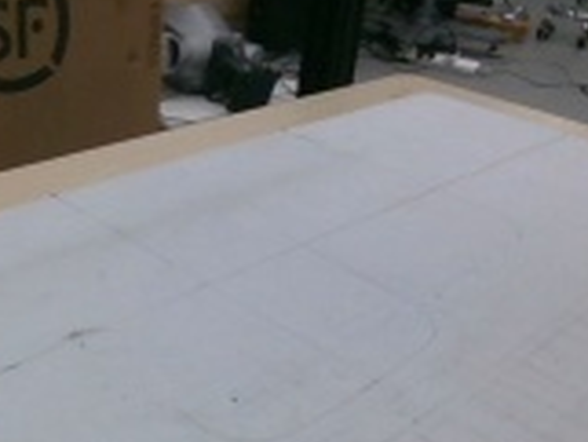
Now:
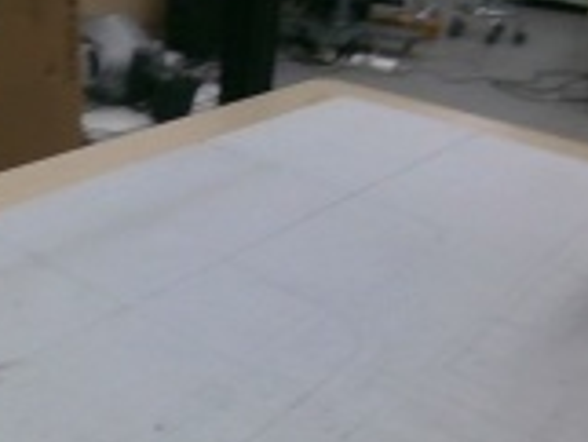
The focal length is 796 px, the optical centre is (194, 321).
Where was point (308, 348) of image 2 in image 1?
[382, 335]
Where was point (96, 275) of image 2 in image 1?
[177, 253]
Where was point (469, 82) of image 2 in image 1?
[555, 86]
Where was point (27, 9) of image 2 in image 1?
out of view
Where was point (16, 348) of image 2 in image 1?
[99, 317]
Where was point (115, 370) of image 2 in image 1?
[193, 343]
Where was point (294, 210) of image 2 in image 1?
[373, 201]
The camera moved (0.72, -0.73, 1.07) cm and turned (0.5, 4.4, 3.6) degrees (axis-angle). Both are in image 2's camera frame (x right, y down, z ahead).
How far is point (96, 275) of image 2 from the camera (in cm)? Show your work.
Same point in image 1: (177, 253)
Lens distortion: small
With the camera's turn undone = (177, 253) rotated by (-0.5, -4.4, -3.6) degrees = (112, 263)
Parallax in x = 112 - 96 = 16 px
Pixels from centre = 112 - 194 = -82 px
Depth = (focal length · move right - pixels from centre · move ahead) / parallax = (796 · 0.72 - (-82) · 1.07) / 16 = (573.12 - (-87.74)) / 16 = 660.86 / 16 = 41.3 cm
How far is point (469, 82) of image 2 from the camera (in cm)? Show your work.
Same point in image 1: (555, 86)
Lens distortion: small
With the camera's turn undone = (555, 86) rotated by (-0.5, -4.4, -3.6) degrees = (468, 81)
Parallax in x = 468 - 469 = -1 px, too small to triangulate
Estimated depth ≈ 323.8 cm
